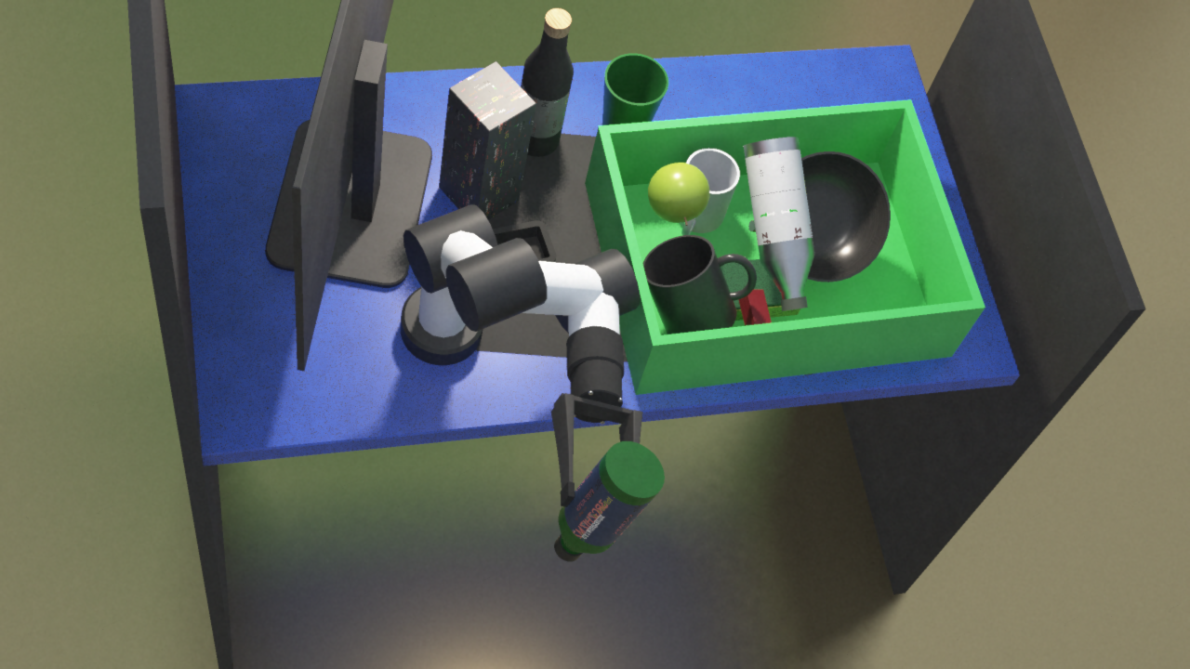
viewer distance to the block at (755, 308) = 1.96 meters
distance between the spot at pixel (1158, 232) and the cup at (633, 87) = 1.45 meters
the cup at (633, 87)/the monitor at (329, 169) farther from lens = the cup
the block at (755, 308)–the monitor at (329, 169) distance = 0.54 meters
estimated depth of the spot at pixel (951, 351) = 2.03 meters
